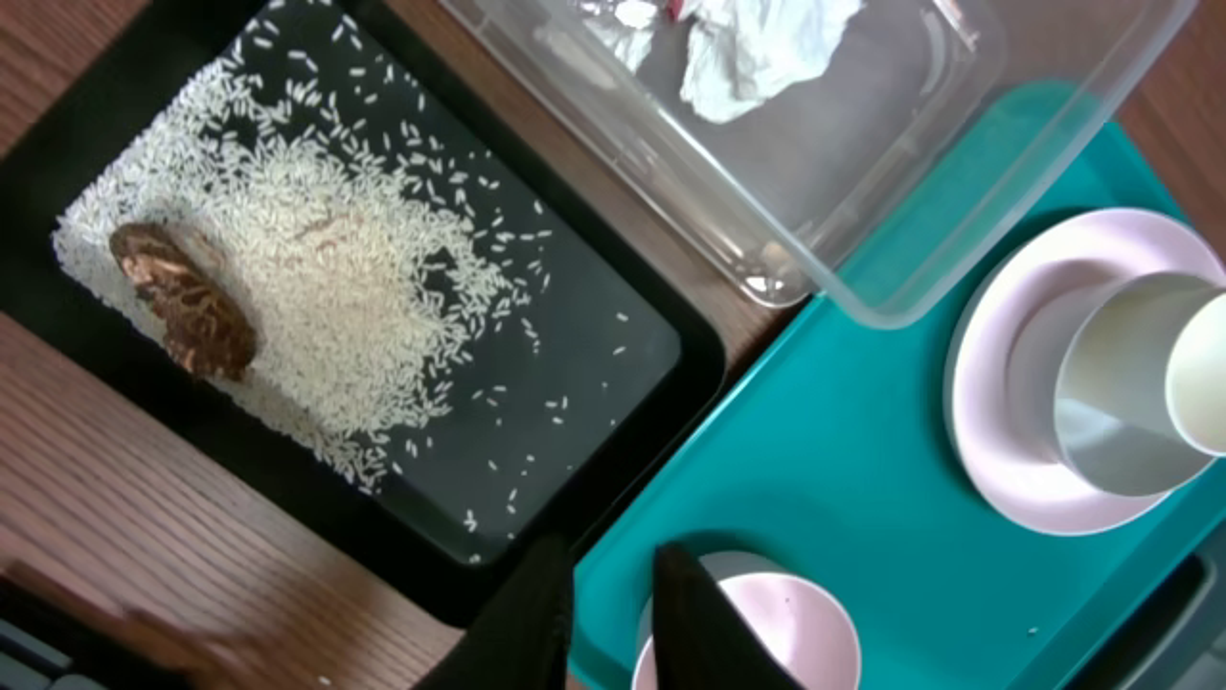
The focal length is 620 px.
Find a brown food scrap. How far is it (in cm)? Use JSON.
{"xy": [211, 334], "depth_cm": 26.2}
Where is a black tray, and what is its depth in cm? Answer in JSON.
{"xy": [184, 29], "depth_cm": 25.8}
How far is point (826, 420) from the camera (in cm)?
34.4
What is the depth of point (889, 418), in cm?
35.1
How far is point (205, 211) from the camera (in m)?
0.274
